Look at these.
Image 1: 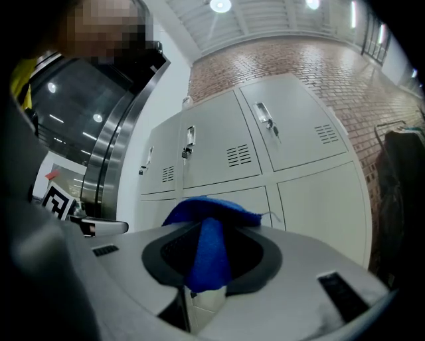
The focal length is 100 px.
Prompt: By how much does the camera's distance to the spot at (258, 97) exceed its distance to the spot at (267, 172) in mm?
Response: roughly 78 mm

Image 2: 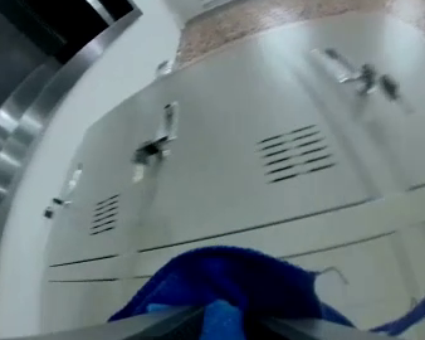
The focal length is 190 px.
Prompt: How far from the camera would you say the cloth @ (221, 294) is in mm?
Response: roughly 92 mm

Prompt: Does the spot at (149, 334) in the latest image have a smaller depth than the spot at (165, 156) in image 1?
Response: yes

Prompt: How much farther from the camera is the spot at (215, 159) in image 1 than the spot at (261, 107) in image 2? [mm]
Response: 75 mm

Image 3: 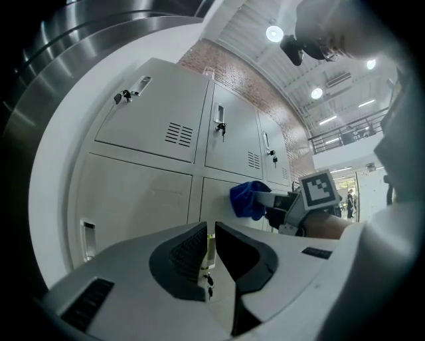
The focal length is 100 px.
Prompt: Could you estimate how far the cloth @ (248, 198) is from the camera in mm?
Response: roughly 239 mm

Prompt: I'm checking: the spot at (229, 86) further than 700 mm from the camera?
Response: yes

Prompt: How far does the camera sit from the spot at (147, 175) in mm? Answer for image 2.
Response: roughly 269 mm

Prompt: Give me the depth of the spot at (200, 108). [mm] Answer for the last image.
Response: roughly 307 mm

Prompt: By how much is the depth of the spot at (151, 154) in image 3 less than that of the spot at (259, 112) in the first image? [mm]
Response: 89 mm

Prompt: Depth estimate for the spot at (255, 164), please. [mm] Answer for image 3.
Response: roughly 378 mm

